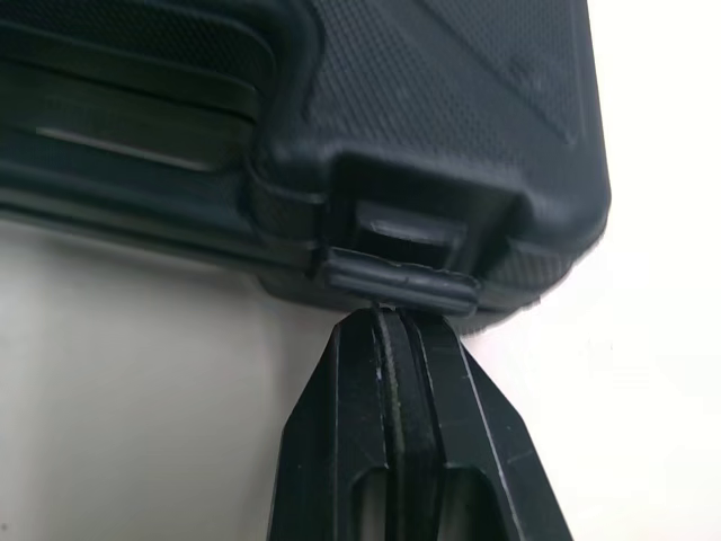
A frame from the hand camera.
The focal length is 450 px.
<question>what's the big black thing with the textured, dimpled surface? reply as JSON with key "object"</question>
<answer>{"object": "hard plastic case"}</answer>
<question>Judging by the image, how wide do you think the hanging latch at (397,281) is?</question>
<answer>2.2 cm.</answer>
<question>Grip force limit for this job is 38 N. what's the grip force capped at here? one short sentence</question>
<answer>Grip force is capped at 38 N.</answer>
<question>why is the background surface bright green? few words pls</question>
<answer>It isn't green, it's white or pale grey.</answer>
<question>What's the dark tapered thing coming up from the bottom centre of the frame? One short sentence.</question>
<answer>It's the robot's gripper fingers.</answer>
